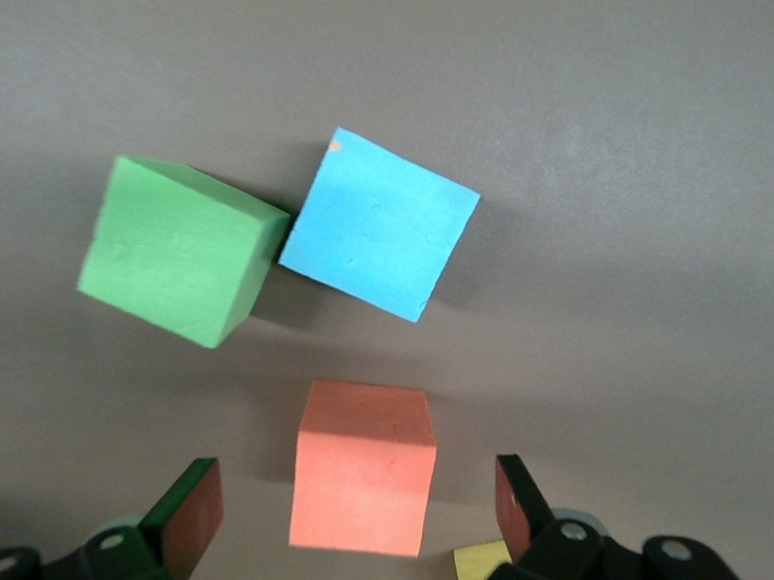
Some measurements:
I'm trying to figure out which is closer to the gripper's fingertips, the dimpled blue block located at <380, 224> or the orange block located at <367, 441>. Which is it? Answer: orange block
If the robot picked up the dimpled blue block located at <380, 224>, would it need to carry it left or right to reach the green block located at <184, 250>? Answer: left
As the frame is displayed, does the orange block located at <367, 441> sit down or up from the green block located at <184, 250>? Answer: down
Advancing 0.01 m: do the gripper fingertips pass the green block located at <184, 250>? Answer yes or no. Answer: No
